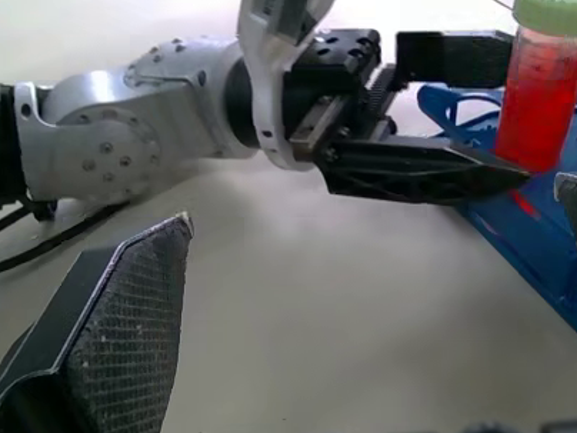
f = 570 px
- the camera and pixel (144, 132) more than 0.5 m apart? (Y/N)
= N
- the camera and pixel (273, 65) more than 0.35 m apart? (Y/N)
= N
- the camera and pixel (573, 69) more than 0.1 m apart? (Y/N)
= Y
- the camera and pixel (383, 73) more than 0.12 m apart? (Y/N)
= Y
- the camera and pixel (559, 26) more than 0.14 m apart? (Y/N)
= Y
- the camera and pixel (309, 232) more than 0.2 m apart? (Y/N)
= Y
